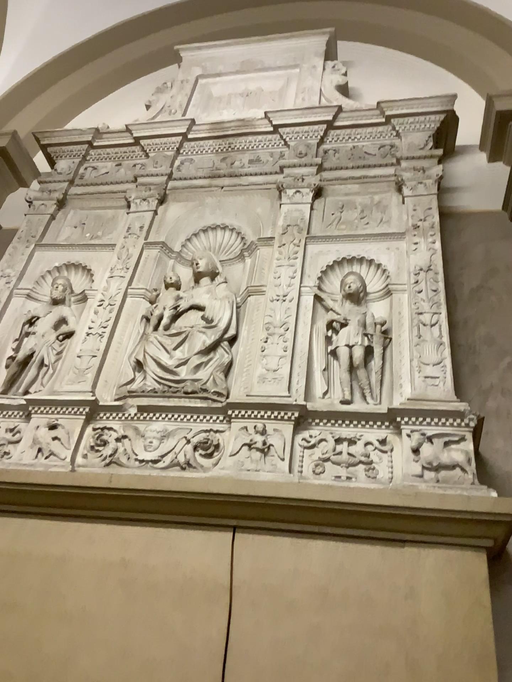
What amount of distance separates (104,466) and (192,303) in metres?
0.80

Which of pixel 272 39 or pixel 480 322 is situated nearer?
pixel 480 322

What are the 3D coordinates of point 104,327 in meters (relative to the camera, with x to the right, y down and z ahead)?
(-0.65, -0.05, 2.43)

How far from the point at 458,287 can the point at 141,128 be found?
196 cm

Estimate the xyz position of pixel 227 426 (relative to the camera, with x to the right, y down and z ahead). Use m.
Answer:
(-0.11, 0.30, 1.99)

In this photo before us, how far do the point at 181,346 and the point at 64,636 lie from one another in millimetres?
1080

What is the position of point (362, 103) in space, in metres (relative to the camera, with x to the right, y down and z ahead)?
(0.58, -1.29, 3.11)

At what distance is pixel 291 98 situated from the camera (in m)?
3.26

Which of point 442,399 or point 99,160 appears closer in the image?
point 442,399

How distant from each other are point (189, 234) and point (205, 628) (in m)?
1.79

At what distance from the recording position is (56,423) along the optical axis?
2107 millimetres

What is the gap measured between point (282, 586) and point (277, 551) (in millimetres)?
97

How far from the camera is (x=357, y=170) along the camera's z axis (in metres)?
2.81

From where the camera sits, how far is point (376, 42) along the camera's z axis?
147 inches

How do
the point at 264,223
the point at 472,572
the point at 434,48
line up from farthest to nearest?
the point at 434,48
the point at 264,223
the point at 472,572

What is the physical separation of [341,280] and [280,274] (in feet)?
0.86

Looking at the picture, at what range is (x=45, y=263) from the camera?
9.10ft

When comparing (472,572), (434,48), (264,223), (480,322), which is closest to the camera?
(472,572)

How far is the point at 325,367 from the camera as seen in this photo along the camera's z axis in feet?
7.05

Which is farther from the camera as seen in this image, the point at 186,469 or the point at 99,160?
the point at 99,160

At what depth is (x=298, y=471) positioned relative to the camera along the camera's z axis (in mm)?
1830

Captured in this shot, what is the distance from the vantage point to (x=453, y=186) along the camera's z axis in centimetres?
290

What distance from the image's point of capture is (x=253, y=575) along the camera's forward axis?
5.39 feet
